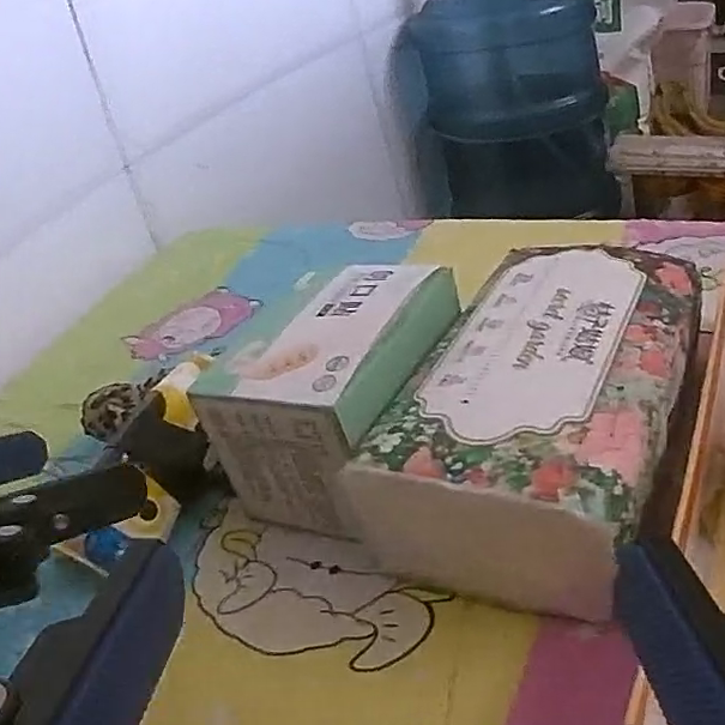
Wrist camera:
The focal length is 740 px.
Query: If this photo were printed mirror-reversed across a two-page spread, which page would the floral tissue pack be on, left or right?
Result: left
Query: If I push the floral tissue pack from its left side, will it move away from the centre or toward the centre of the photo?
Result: away from the centre
